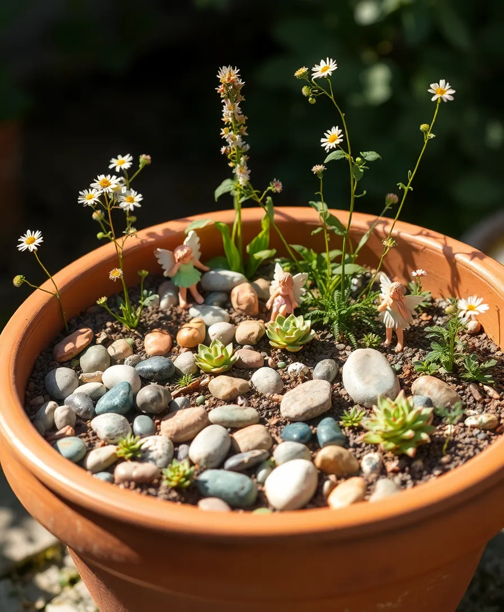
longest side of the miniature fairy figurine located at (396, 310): 0.06 metres
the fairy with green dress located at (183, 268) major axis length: 0.06 metres
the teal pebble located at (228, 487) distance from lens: 0.73 metres
